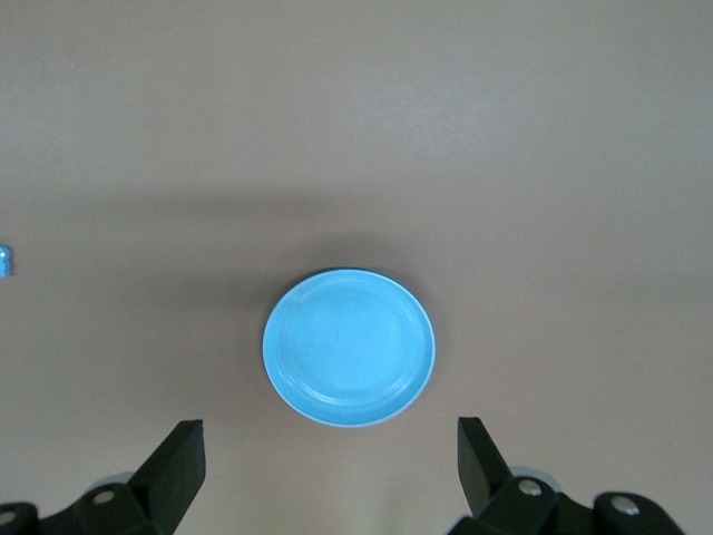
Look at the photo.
what is distance of the spot at pixel (287, 66) to the camera
A rough figure will do. Tell me briefly.
It's roughly 44 centimetres from the lens.
How far is the spot at pixel (466, 299) from me, looking through this camera? A rough figure will do. Tell me briefly.
Roughly 51 centimetres.
distance from the spot at pixel (466, 299) to the spot at pixel (267, 477)? A rough figure will do. Tell me briefly.
Roughly 35 centimetres in a straight line.
Distance of the spot at pixel (266, 293) from the lens? A rough figure will do. Tell me briefly.
The depth is 50 centimetres.
